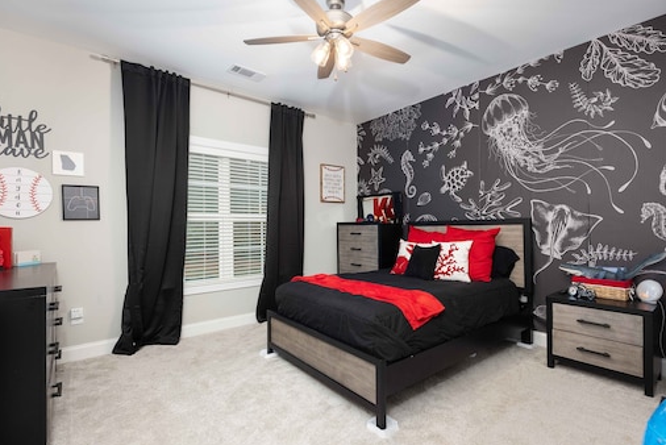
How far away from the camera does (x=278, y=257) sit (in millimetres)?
4057

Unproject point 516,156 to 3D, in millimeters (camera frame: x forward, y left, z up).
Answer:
(3176, -1761, 635)

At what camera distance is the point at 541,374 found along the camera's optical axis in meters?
2.45

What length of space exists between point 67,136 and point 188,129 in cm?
94

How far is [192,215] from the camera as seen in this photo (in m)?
3.59

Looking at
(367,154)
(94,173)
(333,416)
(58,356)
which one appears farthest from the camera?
(367,154)

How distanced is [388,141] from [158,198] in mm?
2766

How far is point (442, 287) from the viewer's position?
2621mm

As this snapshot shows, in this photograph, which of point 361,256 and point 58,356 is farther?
point 361,256

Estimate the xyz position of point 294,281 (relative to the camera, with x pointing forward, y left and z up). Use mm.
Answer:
(2931, 318, -494)

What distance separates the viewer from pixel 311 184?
4.44m

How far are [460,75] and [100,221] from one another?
359cm

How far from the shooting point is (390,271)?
3576mm

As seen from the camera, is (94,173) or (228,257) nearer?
(94,173)

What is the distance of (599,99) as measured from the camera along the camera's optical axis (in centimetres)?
266

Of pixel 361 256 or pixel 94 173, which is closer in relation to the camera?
pixel 94 173

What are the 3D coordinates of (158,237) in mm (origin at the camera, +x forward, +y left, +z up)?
(3250, 1592, -137)

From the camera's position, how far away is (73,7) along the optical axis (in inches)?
93.7

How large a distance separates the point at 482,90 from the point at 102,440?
4.03 meters

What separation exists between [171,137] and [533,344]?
12.6 feet

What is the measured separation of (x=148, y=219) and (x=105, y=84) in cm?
121

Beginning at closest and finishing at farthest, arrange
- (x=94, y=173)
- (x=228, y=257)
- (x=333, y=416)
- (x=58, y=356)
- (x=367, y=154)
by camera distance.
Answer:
(x=333, y=416) → (x=58, y=356) → (x=94, y=173) → (x=228, y=257) → (x=367, y=154)

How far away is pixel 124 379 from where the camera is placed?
101 inches
